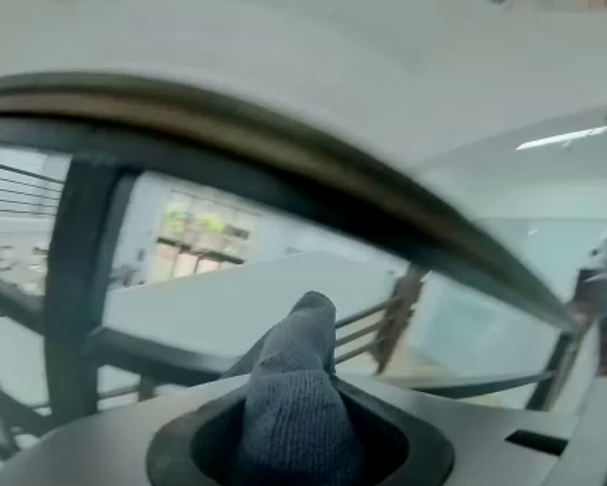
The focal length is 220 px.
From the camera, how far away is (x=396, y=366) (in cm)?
211.9

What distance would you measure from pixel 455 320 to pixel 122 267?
7.957 m

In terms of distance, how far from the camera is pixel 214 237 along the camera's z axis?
6.413 m

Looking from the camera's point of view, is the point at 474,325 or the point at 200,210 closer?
the point at 474,325

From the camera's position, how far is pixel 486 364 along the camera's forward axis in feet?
7.121

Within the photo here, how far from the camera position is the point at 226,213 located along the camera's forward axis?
6.519 meters

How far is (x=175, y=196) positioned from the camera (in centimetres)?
610.0

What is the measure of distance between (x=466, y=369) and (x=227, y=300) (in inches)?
125.93

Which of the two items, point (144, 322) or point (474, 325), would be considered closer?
point (144, 322)

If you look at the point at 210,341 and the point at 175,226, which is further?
the point at 175,226

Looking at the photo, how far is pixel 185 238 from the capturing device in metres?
6.137

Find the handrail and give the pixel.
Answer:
(266, 149)

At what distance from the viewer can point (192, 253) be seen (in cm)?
619.3

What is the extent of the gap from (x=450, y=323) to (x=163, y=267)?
7045mm

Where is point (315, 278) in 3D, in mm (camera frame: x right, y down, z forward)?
(98, 273, 1707)

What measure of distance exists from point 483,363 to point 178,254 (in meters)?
7.305

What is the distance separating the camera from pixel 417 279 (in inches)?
71.67

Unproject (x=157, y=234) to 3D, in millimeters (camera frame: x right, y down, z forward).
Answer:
(-4303, -341, 5855)

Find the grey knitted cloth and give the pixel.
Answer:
(296, 413)
